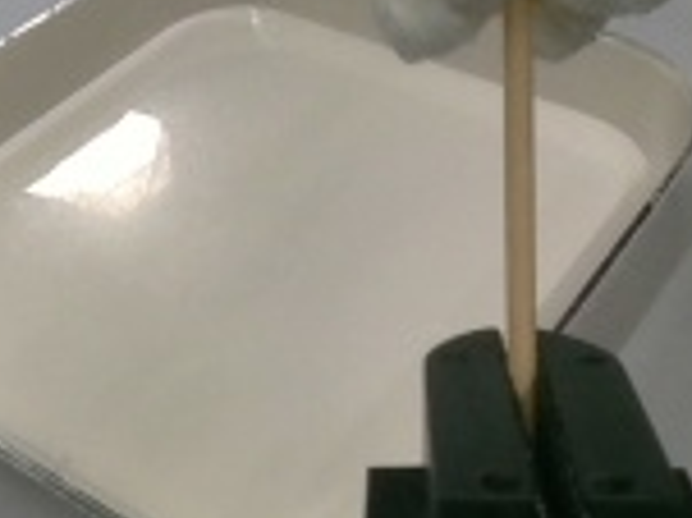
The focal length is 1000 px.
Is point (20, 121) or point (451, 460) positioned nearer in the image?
point (451, 460)

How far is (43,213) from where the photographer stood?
0.22 meters

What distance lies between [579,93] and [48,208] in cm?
12.2

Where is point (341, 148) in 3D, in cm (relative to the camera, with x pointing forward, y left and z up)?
(23.0, 0.1, 2.4)

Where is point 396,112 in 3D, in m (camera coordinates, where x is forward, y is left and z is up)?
(0.238, -0.012, 0.034)

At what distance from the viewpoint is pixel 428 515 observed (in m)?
0.08

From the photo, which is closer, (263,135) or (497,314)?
(497,314)

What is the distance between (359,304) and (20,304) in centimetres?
6.8

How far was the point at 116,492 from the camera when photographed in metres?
0.17

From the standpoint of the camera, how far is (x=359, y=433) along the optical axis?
173 millimetres

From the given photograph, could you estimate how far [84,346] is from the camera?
0.19 metres

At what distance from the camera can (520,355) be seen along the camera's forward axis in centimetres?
10.4

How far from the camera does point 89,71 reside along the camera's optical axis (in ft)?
0.83

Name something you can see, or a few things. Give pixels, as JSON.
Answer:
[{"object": "thin wooden skewer", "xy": [520, 199]}]

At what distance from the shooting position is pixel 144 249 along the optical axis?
8.33 inches

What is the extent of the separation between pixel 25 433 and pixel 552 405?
0.385ft

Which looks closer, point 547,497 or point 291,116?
point 547,497
